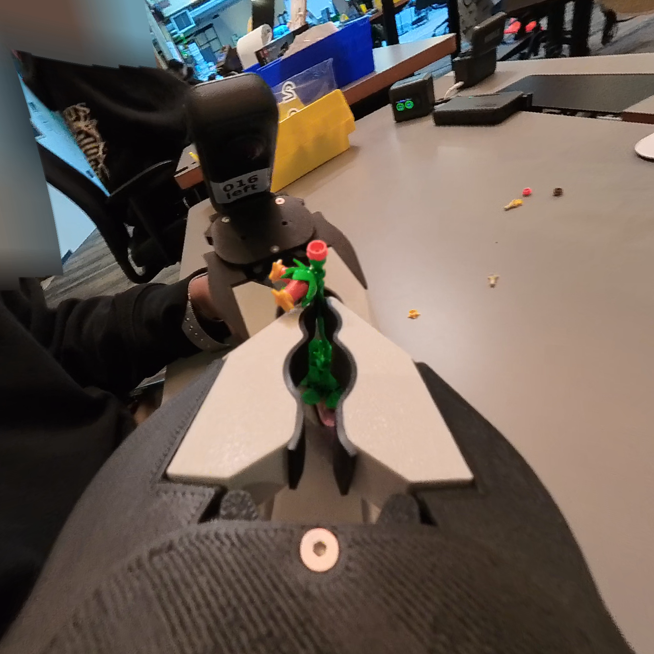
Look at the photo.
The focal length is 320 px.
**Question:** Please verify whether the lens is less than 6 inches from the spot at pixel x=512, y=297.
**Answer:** No

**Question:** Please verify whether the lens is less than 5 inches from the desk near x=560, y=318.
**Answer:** No

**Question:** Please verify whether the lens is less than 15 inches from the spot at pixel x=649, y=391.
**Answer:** Yes

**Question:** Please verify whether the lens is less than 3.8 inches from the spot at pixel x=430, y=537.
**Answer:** Yes

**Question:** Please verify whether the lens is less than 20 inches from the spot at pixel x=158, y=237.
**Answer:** No

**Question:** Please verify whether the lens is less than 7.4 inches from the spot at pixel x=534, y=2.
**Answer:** No

